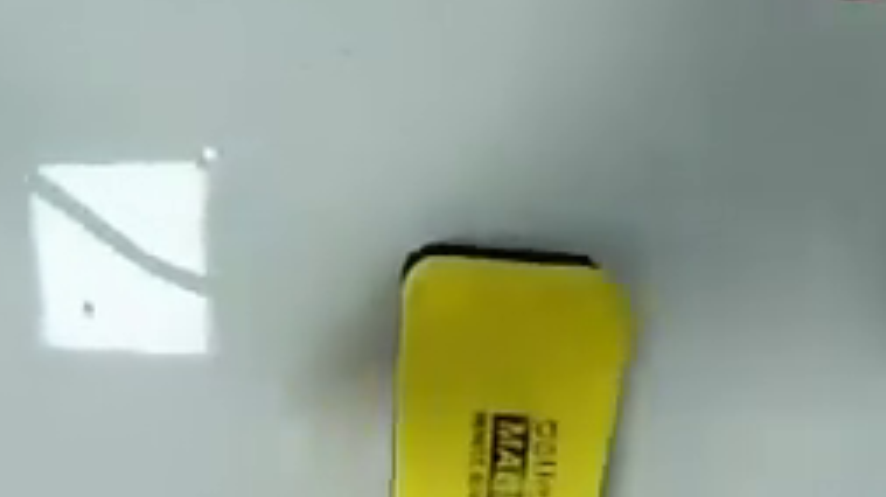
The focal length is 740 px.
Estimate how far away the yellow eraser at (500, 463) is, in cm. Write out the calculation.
Real size ≈ 4.7 cm
Opposite edges: (398, 457), (604, 471)
Size in pixels = √((604 − 398)² + (471 − 457)²) = 206 px
Depth = focal length × real size ÷ size in pixels = 740 × 4.7 ÷ 206 = 16.9 cm
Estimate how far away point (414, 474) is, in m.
0.158
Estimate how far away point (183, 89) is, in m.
0.155
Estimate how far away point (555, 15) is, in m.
0.167
